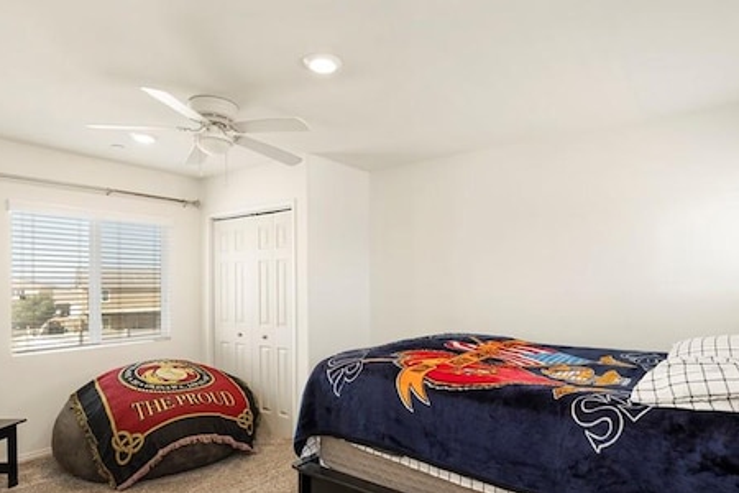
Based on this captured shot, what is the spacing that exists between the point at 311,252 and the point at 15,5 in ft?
7.79

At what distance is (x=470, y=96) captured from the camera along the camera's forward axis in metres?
2.78

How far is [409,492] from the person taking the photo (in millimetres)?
1999

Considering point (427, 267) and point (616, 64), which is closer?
point (616, 64)

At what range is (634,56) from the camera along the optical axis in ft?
7.34

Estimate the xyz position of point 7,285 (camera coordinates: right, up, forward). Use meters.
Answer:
(-2.78, -0.32, 3.76)

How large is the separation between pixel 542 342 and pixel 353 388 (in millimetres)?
1836

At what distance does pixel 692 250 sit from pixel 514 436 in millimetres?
2056

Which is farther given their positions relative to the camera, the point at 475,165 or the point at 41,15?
the point at 475,165

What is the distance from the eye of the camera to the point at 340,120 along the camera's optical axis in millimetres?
3237

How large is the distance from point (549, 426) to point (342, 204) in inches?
121

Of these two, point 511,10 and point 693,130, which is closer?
point 511,10

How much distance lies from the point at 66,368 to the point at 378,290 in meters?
2.75

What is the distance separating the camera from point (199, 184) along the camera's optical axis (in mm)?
5029

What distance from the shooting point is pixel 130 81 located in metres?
2.70

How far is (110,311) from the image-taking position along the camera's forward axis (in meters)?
4.39

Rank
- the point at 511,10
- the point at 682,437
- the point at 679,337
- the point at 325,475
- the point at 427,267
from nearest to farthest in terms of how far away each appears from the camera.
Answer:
1. the point at 682,437
2. the point at 511,10
3. the point at 325,475
4. the point at 679,337
5. the point at 427,267

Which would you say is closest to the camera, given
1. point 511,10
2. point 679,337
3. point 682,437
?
point 682,437

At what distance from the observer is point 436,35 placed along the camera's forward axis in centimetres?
213

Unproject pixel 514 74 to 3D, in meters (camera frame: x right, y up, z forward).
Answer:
(0.80, 0.92, 2.48)

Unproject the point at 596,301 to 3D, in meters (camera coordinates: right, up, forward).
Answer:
(1.68, -0.41, 3.15)

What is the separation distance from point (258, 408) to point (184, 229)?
6.54 feet

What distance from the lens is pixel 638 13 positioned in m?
1.90
